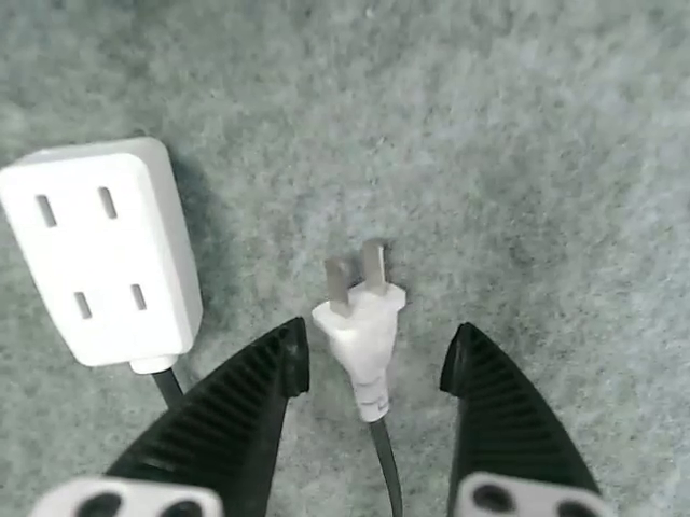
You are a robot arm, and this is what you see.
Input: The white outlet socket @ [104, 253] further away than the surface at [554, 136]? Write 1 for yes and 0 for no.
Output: 0
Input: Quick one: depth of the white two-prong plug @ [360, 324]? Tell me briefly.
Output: It's roughly 133 mm from the lens.
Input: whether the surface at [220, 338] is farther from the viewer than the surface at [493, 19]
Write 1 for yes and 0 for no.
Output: 1
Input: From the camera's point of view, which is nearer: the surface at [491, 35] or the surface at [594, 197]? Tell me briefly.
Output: It's the surface at [491, 35].
